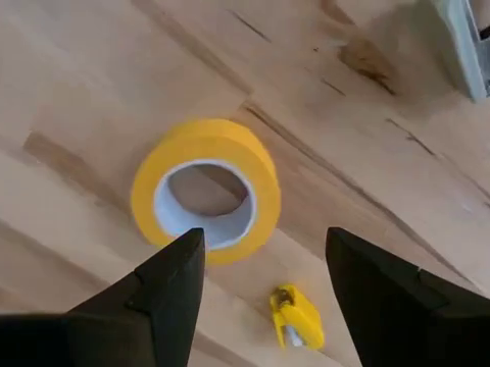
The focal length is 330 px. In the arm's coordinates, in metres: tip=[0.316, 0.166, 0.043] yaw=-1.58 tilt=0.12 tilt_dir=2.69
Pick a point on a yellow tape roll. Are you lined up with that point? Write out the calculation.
Yellow tape roll: at (206, 142)
Where the gripper would land: (267, 198)
Error right in the image ~ -0.024 m
Error up in the image ~ 0.024 m
Image right, in the arm's axes = (cos(yaw), sin(yaw)) = (cos(-1.58), sin(-1.58)) = (-0.009, -1.000)
Image up, in the arm's axes = (-sin(yaw), cos(yaw)) = (1.000, -0.009)
Move = error right * image right + error up * image up = -0.024 * (-0.009, -1.000) + 0.024 * (1.000, -0.009) = (0.024, 0.024) m
Goal = tip + move = (0.316, 0.166) + (0.024, 0.024) = (0.340, 0.190) m
Distance to move = sqrt(0.024**2 + 0.024**2) = 0.034 m
Lined up (within 0.02 m)? 0.034 >= 0.02, so no
